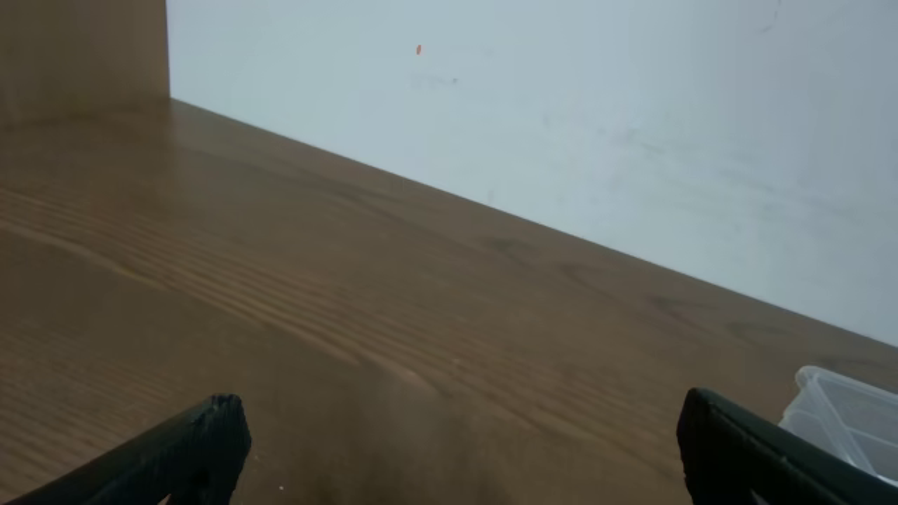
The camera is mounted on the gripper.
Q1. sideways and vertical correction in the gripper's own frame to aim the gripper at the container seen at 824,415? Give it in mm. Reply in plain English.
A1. Aligning the claw with the container seen at 824,415 in the tool frame takes 215 mm right and 127 mm down.

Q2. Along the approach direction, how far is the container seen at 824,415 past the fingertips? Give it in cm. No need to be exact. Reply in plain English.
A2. For the fingertips to be even with the container seen at 824,415, the arm must advance 12 cm.

